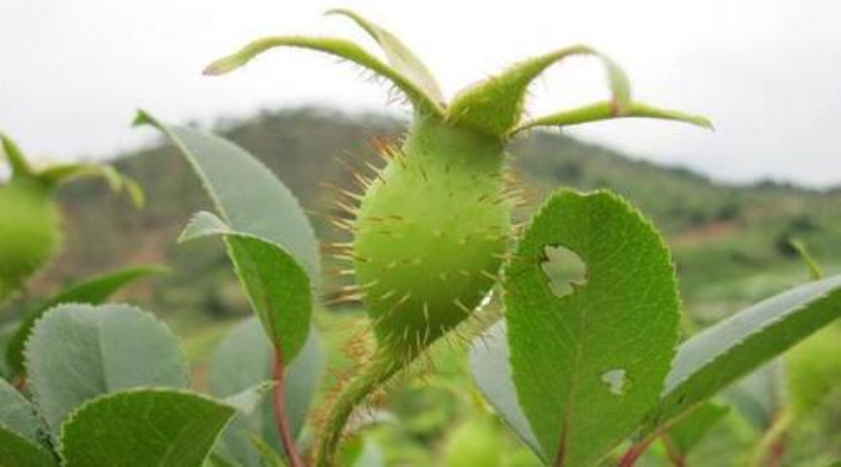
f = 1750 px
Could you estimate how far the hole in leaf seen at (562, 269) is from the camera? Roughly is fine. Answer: About 0.22 metres.
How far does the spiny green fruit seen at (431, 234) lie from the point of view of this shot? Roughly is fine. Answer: About 0.22 metres.
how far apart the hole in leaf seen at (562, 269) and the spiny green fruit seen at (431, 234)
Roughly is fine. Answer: About 0.02 metres.
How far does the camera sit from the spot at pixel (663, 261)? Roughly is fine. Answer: About 0.22 metres.
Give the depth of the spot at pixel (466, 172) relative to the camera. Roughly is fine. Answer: About 0.22 metres.
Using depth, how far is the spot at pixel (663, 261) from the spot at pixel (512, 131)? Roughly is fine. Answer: About 0.03 metres.
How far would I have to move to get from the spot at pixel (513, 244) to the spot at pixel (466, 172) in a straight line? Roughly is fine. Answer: About 0.01 metres.
